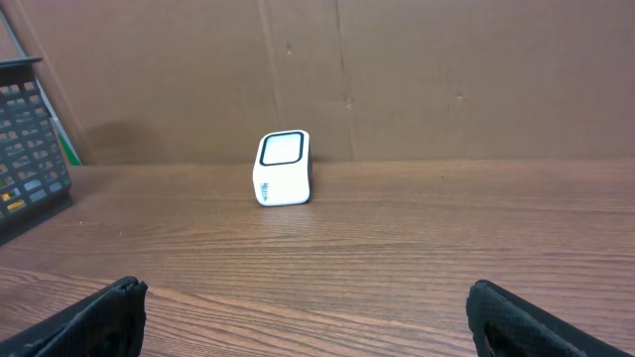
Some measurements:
**distance from camera to the brown cardboard wall @ <447, 68>? Answer in a sentence.**
The camera depth at the brown cardboard wall @ <447, 68> is 52.9 cm.

**distance from camera to the surface at <30, 163>? Answer in a sentence.**
The camera depth at the surface at <30, 163> is 57.1 cm.

**distance from camera to the surface at <333, 78>? Answer in a sentence.**
The camera depth at the surface at <333, 78> is 59.4 cm.

**distance from camera to the surface at <413, 291>? Answer in a sentence.**
The camera depth at the surface at <413, 291> is 32.7 cm.

**distance from camera to the surface at <208, 59>? Answer in a sentence.**
The camera depth at the surface at <208, 59> is 65.9 cm.

**distance from camera to the surface at <538, 274>? Answer in a sentence.**
The camera depth at the surface at <538, 274> is 32.2 cm.

